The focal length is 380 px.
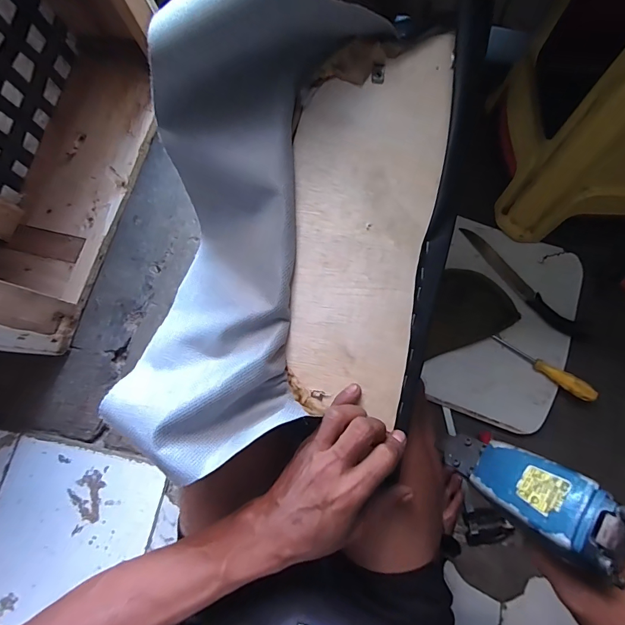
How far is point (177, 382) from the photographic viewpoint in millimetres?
340

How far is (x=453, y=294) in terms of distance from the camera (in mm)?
647

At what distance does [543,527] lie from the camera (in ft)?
0.75

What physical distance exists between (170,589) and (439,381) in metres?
0.50

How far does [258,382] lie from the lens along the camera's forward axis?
0.34m

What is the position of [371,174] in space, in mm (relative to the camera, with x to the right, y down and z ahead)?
(56, -128, 337)

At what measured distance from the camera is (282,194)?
33.2cm

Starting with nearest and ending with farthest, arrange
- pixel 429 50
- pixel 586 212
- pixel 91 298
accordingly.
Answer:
pixel 429 50 → pixel 586 212 → pixel 91 298

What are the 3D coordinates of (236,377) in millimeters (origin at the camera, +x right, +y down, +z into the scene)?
(-63, 54, 333)

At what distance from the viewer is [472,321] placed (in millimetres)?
669

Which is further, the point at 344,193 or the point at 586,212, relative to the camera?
the point at 586,212

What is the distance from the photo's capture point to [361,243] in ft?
1.12

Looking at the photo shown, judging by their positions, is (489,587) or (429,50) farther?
(489,587)

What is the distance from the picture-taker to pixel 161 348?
0.36 metres

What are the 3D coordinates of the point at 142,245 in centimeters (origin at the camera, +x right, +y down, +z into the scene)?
(-35.7, -14.8, 82.4)

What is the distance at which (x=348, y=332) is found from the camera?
1.153ft

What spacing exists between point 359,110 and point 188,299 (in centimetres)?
24.2

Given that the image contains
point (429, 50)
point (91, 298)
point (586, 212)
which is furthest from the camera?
point (91, 298)

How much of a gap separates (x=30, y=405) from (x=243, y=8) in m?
0.83

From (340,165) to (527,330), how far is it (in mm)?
537

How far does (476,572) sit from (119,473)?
0.64m

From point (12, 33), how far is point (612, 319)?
4.212 ft

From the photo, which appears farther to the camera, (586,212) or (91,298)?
(91,298)
